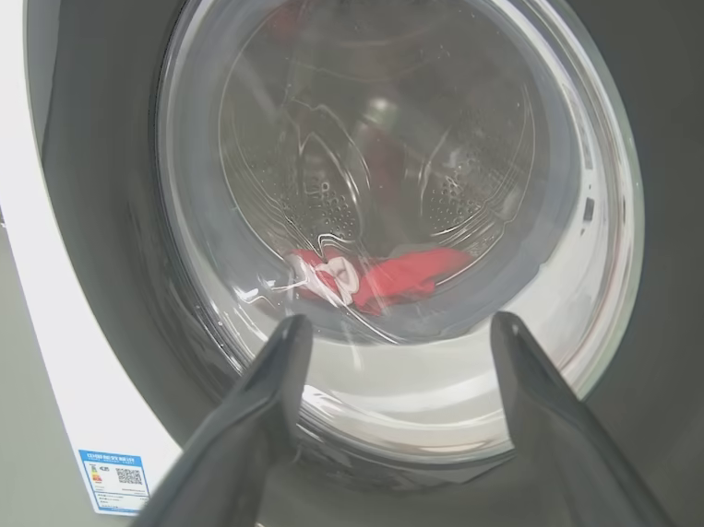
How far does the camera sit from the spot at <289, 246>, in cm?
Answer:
46.3 cm
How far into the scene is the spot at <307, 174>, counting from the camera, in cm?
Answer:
43.6 cm
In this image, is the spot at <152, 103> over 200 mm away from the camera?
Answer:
Yes
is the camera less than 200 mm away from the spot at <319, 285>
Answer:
No
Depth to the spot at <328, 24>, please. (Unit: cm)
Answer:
35.2 cm
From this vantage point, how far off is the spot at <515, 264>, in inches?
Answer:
16.2 in
